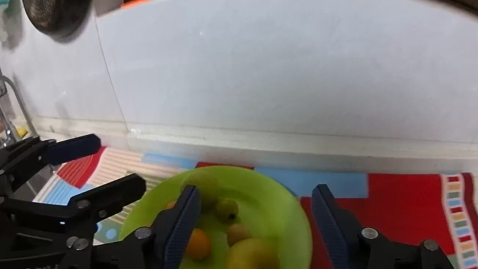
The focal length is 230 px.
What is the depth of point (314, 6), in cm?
20.3
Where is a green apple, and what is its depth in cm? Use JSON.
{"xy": [253, 259], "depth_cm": 16.9}
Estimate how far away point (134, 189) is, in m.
0.120
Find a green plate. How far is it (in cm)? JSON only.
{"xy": [274, 215], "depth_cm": 24.6}
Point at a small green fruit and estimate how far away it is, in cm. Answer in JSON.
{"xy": [227, 208], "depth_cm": 24.1}
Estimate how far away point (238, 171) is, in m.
0.299
